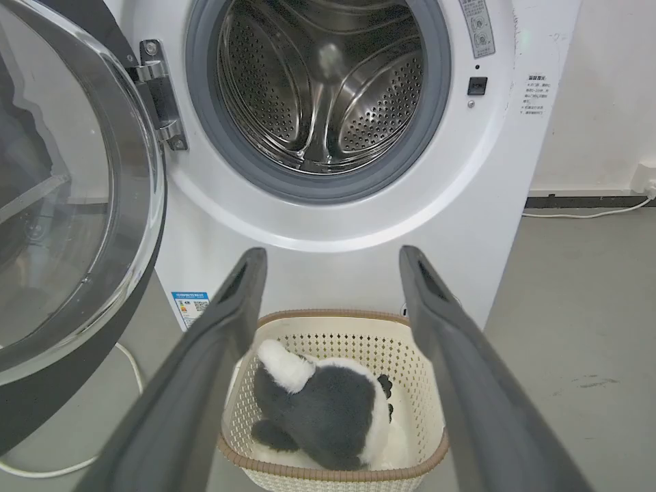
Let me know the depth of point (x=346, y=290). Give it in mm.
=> 590 mm.
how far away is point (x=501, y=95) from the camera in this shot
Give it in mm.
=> 402 mm.
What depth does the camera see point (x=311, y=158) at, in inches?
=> 20.1 in.
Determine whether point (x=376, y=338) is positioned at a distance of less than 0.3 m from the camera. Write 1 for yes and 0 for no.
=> 0
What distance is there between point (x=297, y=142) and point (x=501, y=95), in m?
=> 0.286 m.
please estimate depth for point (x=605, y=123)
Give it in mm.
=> 891 mm.
